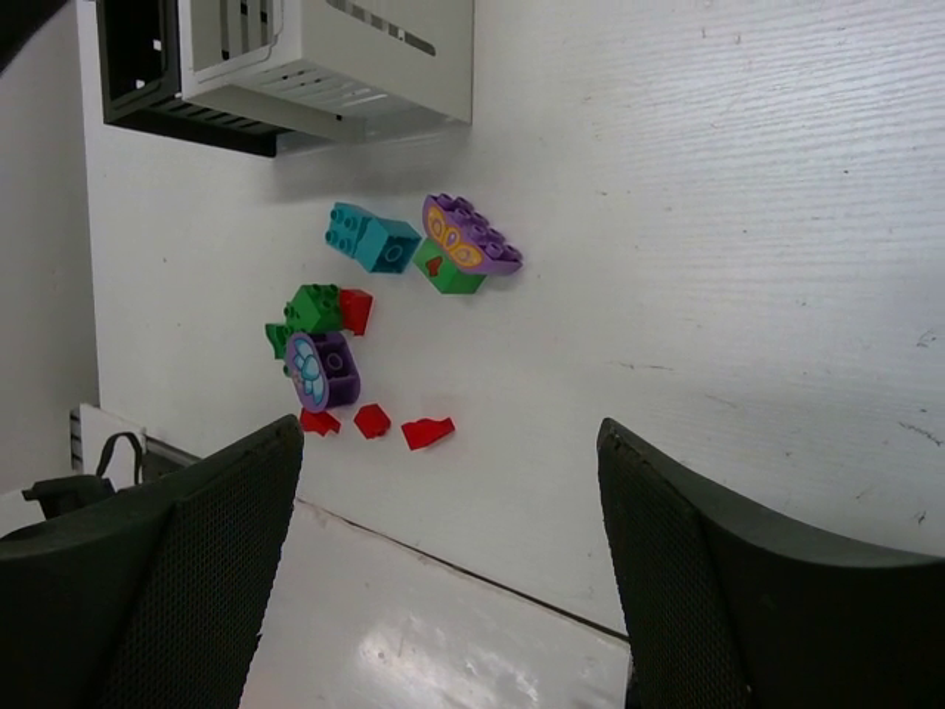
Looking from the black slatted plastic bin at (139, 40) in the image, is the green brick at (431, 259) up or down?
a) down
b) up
a)

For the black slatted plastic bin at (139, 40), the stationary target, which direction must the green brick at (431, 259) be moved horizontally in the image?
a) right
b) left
b)

